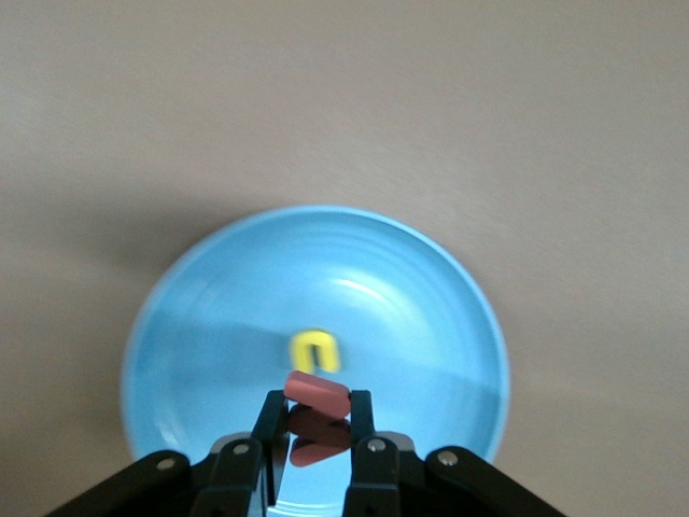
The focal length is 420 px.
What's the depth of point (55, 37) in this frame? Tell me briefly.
Point (55, 37) has a depth from the camera of 0.208 m.
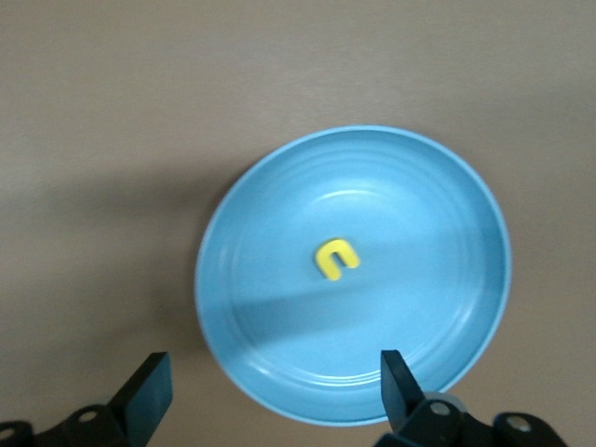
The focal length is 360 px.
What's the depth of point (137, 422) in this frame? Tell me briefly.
Point (137, 422) has a depth from the camera of 0.119 m.
